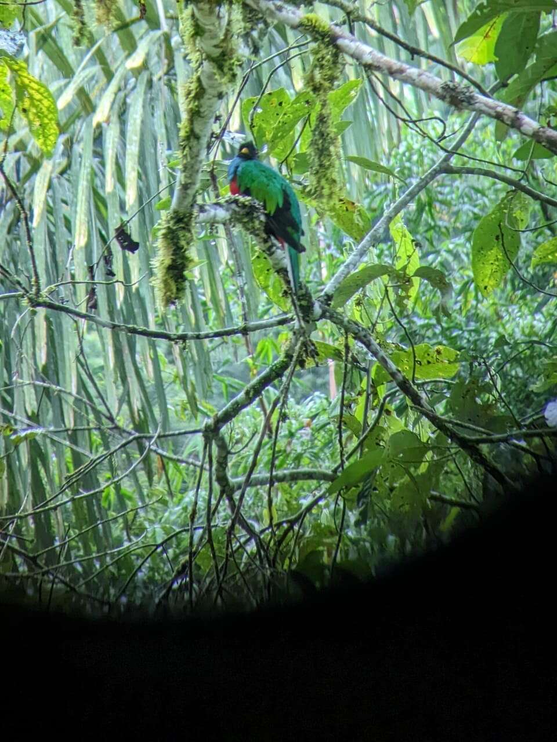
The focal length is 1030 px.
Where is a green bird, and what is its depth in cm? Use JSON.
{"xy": [271, 201], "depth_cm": 230.1}
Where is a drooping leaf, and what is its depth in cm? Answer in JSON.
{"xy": [498, 240], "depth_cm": 221.7}
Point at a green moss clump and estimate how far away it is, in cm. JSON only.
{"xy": [324, 127], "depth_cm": 219.0}
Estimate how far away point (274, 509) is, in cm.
230.5
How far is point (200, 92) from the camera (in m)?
2.06
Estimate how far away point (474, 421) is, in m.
2.13
